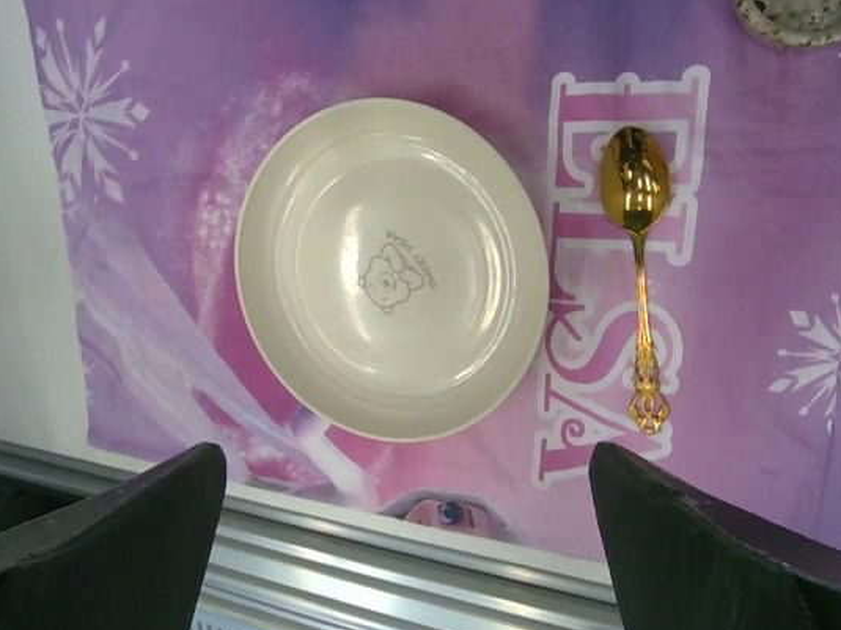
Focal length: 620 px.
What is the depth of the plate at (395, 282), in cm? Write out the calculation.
Actual span ≈ 19.6 cm
Edges: (314, 115), (469, 424)
Apparent span = √((469 − 314)² + (424 − 115)²) = 346 px
Distance = focal length × actual span / apparent span = 620 × 19.6 / 346 = 35.1 cm
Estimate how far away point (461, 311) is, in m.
0.365
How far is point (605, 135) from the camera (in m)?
0.312
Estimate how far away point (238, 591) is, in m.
0.512
